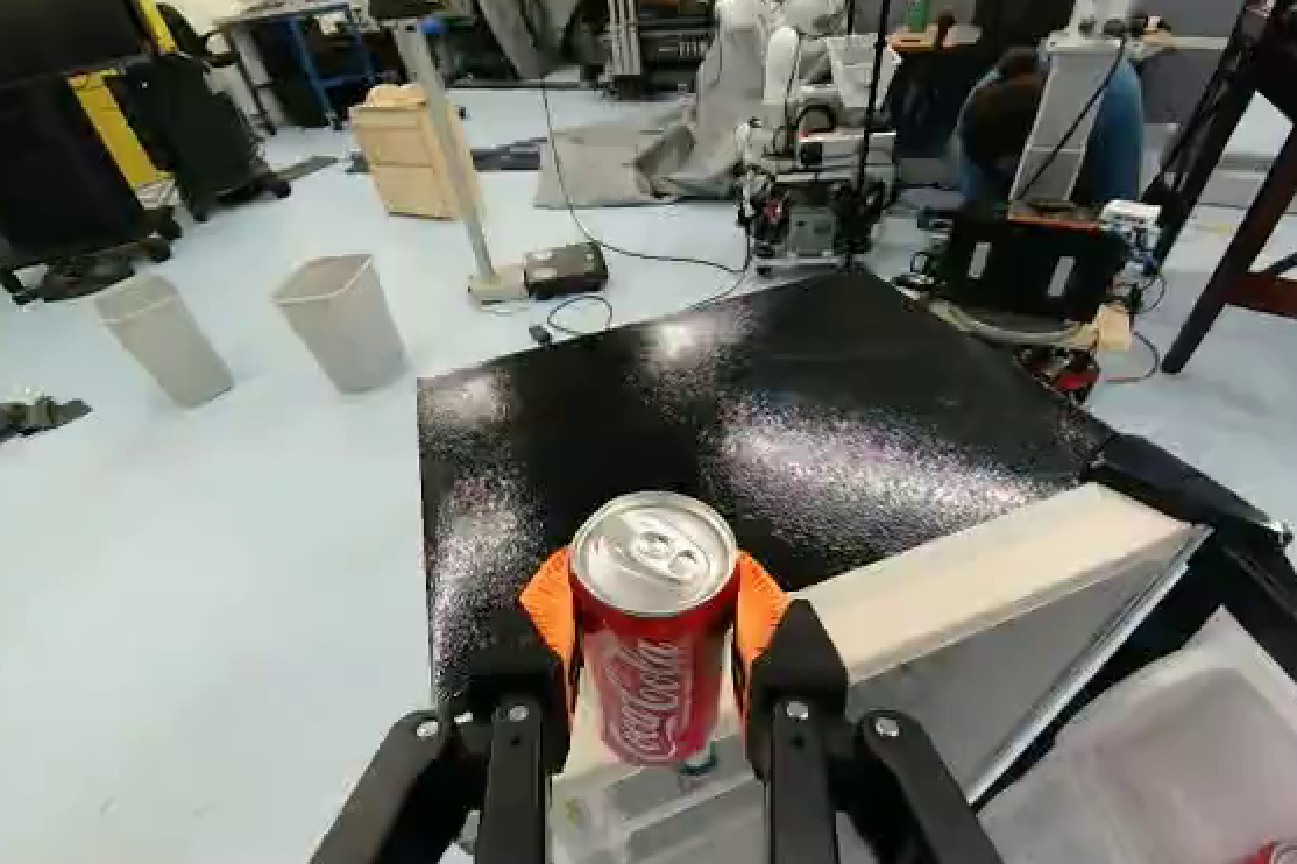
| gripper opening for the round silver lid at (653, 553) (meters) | 0.056 |
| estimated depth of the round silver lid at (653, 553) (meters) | 0.190 |
